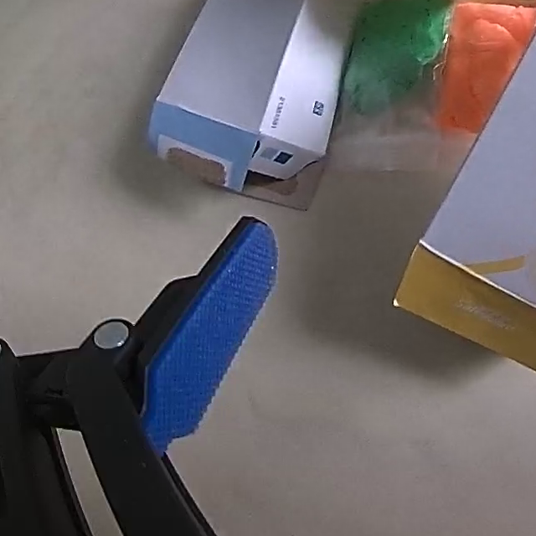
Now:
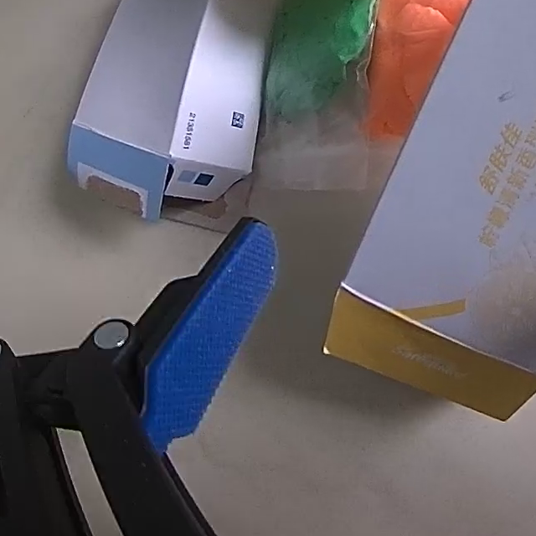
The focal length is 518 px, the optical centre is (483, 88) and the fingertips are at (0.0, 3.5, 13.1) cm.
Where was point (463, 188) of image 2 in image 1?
[529, 164]
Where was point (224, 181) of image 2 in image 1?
[300, 161]
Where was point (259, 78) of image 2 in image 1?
[338, 73]
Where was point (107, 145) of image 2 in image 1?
[194, 120]
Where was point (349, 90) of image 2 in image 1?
[423, 88]
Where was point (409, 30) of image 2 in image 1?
[478, 41]
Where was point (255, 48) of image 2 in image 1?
[336, 48]
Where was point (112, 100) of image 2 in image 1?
[200, 81]
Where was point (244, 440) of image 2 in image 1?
[297, 395]
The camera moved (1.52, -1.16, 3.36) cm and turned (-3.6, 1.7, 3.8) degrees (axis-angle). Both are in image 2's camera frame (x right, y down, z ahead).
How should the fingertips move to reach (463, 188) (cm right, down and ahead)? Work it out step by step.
Match in image 1: (529, 164)
Lens distortion: small
Without the rotation = (529, 164) rotated by (3.6, -1.7, -3.8) degrees = (517, 128)
Shift in y = 128 − 188 = -60 px
Pixels from centre = 128 − 88 = 40 px
Depth = (focal length × move down − pixels from centre × move ahead) ÷ shift = (518 × (-1.16) − 40 × 3.36) ÷ (-60) = (-600.88 − 134.4) ÷ (-60) = -735.28 ÷ (-60) = 12.3 cm
Right of the camera = (x − centre x) × depth ÷ focal length = (463 − 483) × 12.3 ÷ 518 = -0.5 cm
Down from the camera = (y − centre y) × depth ÷ focal length = (188 − 88) × 12.3 ÷ 518 = 2.4 cm
Offset = (right, down, depth) − fingertips = (-0.5, 2.4, 12.3) − (0.0, 3.5, 13.1) = (-0.5, -1.1, -0.8) cm
Between the fingers? maybe
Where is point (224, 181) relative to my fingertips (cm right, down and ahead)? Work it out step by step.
Match in image 1: (300, 161)
Lens distortion: too large to triangulate
Depth ≈ 17.3 cm
Right of the camera ≈ -9.6 cm
Down from the camera ≈ 3.4 cm
Offset = (right, down, depth) − fingertips = (-9.6, 3.4, 17.3) − (0.0, 3.5, 13.1) = (-9.6, -0.1, 4.2) cm
Between the fingers? no
